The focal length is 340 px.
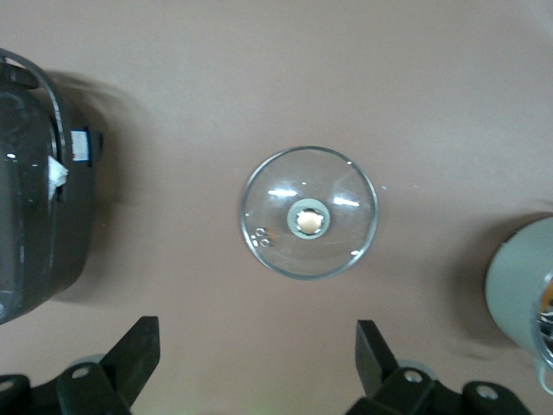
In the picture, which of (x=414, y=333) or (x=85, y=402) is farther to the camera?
(x=414, y=333)

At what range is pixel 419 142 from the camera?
22.56 inches

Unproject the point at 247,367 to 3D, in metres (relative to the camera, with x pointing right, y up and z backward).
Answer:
(-0.062, -0.309, -0.657)

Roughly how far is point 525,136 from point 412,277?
0.31 metres

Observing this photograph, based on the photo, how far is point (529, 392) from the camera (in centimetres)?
64.5

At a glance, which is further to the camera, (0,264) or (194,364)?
(194,364)

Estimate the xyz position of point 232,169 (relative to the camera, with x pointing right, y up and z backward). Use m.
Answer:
(-0.083, 0.073, -0.592)

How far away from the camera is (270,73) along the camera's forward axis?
562 millimetres

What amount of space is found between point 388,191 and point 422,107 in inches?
5.95

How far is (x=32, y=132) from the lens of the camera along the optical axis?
43.2 cm

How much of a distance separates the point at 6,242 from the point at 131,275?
0.23 m

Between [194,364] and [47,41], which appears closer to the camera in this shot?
[47,41]

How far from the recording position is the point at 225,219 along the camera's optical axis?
60.8 cm

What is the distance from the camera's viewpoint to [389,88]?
0.56m

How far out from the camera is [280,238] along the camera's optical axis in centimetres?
61.0

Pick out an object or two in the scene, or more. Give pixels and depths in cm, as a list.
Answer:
- lid [268, 199]: 59.9 cm
- pot [519, 290]: 50.6 cm

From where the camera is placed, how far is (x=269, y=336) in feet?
2.12

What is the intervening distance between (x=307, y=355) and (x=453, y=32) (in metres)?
0.63
